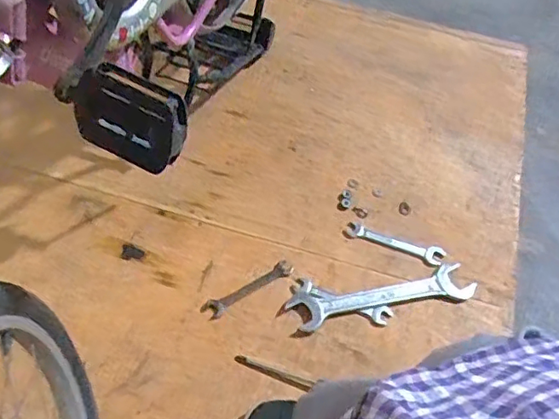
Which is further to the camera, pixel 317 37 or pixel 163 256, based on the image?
pixel 317 37

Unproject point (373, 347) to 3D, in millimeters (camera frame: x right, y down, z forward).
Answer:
(134, 196, 809)

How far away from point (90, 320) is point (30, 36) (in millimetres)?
424

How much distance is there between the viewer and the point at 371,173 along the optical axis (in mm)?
975

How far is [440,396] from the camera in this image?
0.844ft

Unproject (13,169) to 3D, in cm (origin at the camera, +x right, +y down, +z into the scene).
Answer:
(-43.8, -6.7, 93.3)

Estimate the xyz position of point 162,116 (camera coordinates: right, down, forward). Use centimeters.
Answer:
(-9.5, -7.5, 45.8)

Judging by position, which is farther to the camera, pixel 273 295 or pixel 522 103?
pixel 522 103

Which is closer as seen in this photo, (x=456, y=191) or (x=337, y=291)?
(x=337, y=291)

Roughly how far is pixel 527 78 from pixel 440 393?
101.4 centimetres

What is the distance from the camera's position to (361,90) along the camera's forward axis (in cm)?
107.7

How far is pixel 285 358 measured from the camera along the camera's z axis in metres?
0.80

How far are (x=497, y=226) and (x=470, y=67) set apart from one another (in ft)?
1.21

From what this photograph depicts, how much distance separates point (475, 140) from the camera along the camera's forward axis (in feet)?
3.39

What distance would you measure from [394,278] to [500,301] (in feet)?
0.54

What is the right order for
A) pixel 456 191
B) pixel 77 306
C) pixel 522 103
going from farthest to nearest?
pixel 522 103 > pixel 456 191 > pixel 77 306

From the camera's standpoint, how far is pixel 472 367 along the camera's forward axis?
282 mm

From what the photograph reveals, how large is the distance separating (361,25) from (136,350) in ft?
2.52

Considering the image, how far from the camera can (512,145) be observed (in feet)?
3.41

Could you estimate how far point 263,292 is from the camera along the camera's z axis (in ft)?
2.75

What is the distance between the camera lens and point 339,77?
1.08 m

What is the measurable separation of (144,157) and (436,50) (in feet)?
2.75

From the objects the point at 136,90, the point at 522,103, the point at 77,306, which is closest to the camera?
the point at 136,90
